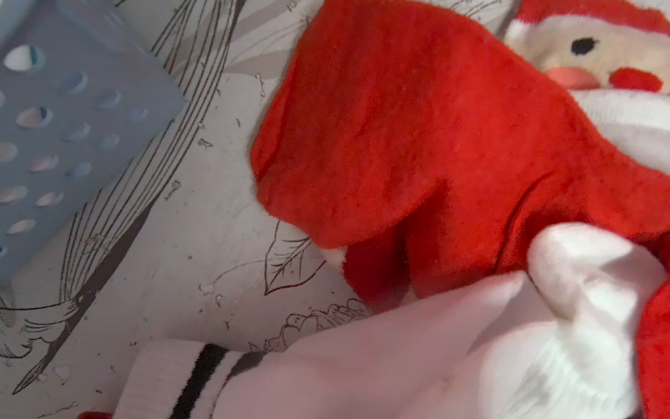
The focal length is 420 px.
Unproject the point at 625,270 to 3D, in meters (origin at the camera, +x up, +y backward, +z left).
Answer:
(-0.018, -0.118, -0.091)

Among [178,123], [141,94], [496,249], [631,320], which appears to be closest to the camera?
[631,320]

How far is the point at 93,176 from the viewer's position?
0.183 metres

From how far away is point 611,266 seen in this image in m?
0.117

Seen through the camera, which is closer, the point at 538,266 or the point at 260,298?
the point at 538,266

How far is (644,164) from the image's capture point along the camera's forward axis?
0.121m

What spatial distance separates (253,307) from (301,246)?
0.103ft

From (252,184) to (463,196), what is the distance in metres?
0.096

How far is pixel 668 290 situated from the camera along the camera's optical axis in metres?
0.107

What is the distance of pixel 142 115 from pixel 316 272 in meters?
0.086

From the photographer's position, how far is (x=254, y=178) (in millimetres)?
183

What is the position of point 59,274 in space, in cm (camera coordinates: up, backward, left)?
(-2.8, -19.7, 11.6)

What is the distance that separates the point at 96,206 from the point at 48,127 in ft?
0.184

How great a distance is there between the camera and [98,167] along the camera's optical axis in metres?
0.181

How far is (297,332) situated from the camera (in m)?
0.172

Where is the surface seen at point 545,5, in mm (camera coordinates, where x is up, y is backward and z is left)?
(73, -157, -81)

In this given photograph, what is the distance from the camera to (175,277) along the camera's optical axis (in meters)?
0.186

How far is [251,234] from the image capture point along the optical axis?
0.595ft

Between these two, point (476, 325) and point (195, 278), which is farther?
point (195, 278)

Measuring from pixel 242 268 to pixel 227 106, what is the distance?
64 mm

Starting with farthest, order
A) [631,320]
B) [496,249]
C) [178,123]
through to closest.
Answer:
[178,123], [496,249], [631,320]

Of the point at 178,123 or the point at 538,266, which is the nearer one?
the point at 538,266

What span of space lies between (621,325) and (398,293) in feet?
0.242
